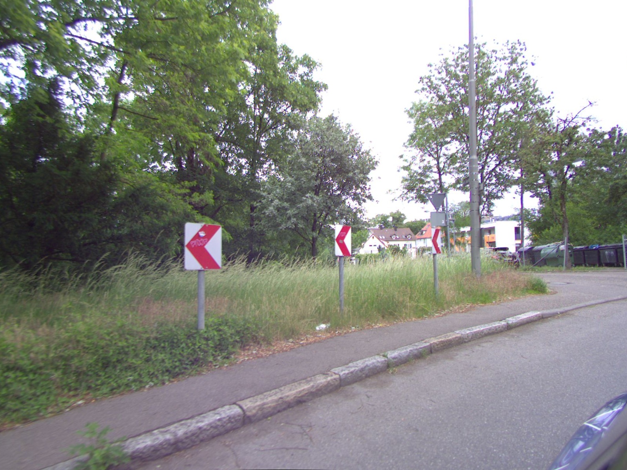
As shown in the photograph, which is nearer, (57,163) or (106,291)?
(106,291)

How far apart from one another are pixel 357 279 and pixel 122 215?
519cm

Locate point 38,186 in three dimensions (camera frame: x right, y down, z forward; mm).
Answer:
(-4996, -846, 6707)

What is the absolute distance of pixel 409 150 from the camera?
116 feet

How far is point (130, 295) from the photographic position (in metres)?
5.90

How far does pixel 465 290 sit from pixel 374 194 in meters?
7.39

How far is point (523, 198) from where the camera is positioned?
39.4 metres

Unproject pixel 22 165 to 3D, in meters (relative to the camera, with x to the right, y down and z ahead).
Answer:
(-5.65, -1.29, 7.15)

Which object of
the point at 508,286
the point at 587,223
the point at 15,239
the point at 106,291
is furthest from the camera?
the point at 587,223

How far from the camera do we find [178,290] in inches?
261

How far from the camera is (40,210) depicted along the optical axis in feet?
22.5

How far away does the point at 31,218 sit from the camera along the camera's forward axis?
6956 mm

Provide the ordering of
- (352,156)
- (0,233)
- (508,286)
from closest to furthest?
(0,233) < (508,286) < (352,156)

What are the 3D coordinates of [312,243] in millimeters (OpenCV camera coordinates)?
(-185, 1196, 56894)

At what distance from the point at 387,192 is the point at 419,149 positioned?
645 cm

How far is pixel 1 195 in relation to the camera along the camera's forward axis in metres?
7.26

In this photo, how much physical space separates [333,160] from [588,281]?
8.95 metres

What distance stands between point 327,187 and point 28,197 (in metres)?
11.1

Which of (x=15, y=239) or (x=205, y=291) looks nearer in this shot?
(x=205, y=291)

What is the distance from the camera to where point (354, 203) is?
1717cm

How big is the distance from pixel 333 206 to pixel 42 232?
9.77m

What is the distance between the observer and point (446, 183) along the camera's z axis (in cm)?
3802

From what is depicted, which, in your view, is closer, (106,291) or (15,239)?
(106,291)
